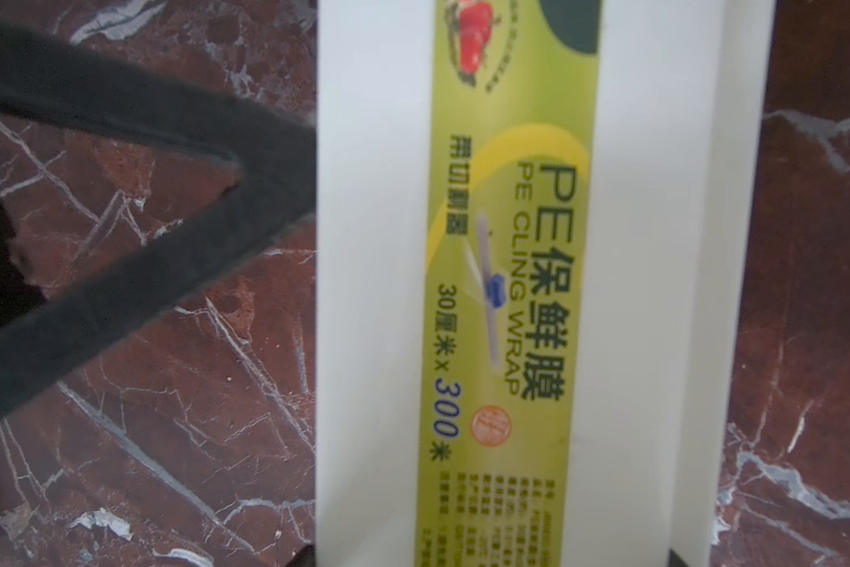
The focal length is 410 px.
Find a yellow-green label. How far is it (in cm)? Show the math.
Position in the image: (517, 18)
Edge pixels: (425, 325), (578, 331)
Apparent span = √((578 − 425)² + (331 − 325)²) = 153 px
True span ≈ 2.9 cm
Depth = focal length × true span / apparent span = 410 × 2.9 / 153 = 7.8 cm
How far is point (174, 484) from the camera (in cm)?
23.9
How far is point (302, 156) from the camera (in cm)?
8.1
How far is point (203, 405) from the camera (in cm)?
22.8
